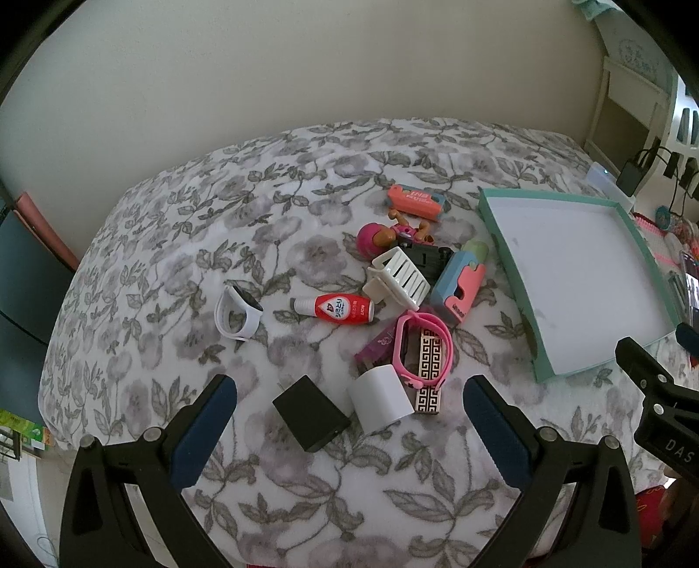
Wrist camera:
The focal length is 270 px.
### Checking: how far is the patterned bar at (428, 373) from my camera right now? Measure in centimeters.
Somewhere near 20.5 cm.

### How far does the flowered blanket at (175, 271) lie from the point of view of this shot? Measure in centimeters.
Roughly 32.9 cm.

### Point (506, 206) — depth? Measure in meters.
Point (506, 206) sits about 0.293 m away.

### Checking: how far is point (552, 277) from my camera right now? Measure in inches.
That's 9.4 in.

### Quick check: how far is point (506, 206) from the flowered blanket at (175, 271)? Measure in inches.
About 18.4 in apart.

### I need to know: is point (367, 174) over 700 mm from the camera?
No.

